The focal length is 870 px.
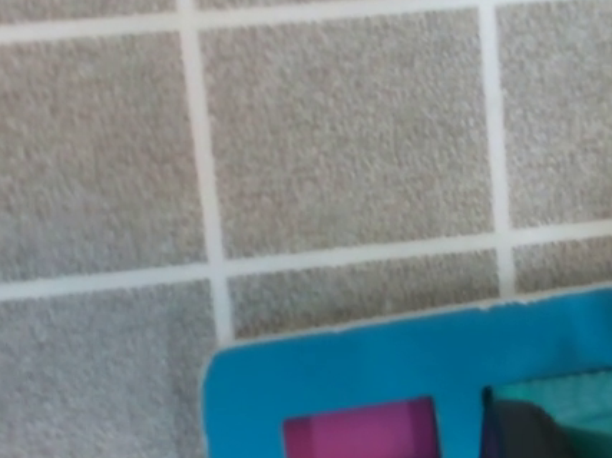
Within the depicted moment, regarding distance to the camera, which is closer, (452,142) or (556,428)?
(556,428)

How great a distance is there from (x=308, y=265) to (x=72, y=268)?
0.127ft

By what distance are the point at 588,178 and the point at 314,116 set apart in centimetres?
4.8

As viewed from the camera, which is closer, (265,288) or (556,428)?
(556,428)

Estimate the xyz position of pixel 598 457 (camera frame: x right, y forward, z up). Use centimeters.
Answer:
(3.8, 11.1, -3.0)

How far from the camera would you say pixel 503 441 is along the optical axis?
97mm

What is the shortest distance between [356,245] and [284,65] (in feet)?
0.105

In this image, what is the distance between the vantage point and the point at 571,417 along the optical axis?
119mm

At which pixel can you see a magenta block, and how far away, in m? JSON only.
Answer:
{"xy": [359, 447], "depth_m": 0.142}

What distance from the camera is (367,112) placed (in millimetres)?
147

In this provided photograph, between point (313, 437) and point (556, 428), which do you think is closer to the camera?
point (556, 428)

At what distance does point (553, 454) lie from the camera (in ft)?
0.304

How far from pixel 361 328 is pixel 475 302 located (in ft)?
0.069

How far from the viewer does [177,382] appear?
0.145 metres

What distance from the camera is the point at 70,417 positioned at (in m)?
0.144

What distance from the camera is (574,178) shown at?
149mm

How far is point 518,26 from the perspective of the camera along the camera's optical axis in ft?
0.487

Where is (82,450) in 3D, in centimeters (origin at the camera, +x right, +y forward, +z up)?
(-3.7, 14.5, -3.7)
